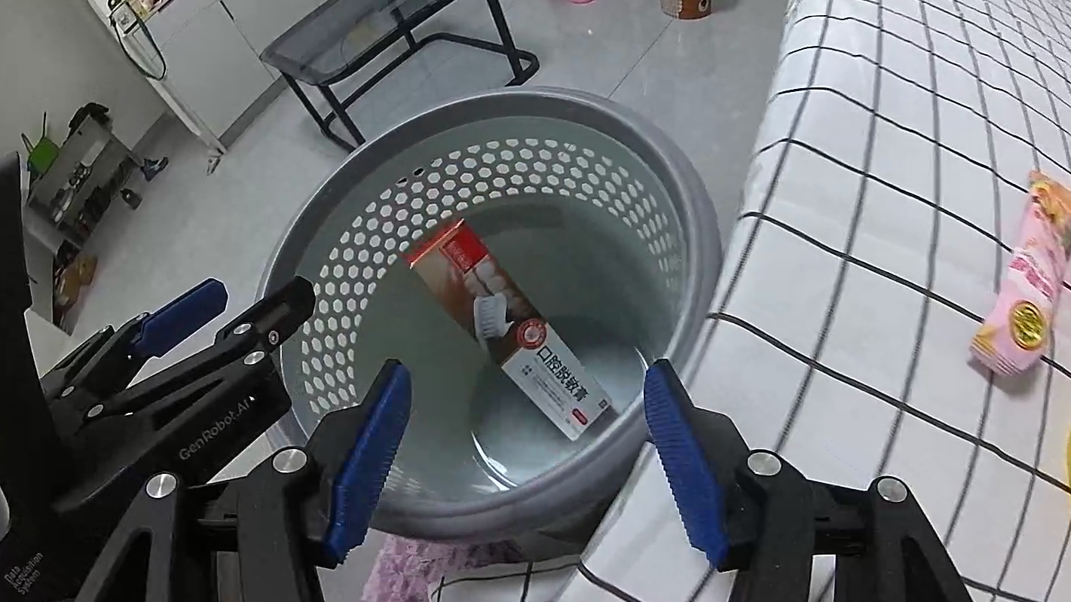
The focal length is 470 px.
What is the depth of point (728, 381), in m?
0.138
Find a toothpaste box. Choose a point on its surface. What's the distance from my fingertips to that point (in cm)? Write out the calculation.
Where the fingertips would meet: at (531, 391), depth ≈ 12.9 cm
Toothpaste box: at (451, 261), depth ≈ 35.0 cm
Ahead = object depth - fingertip depth = 35.0 - 12.9 = 22.1 cm
Right of the fingertips ≈ -5.9 cm
Down from the fingertips ≈ -3.8 cm
Total distance = √(ahead² + right² + down²) = √(22.1² + (-5.9)² + (-3.8)²) = 23.2 cm
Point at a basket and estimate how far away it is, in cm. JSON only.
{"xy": [585, 203], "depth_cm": 33.7}
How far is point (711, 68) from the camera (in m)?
1.331
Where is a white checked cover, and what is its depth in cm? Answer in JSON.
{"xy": [873, 380], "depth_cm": 12.2}
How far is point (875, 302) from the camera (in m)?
0.136
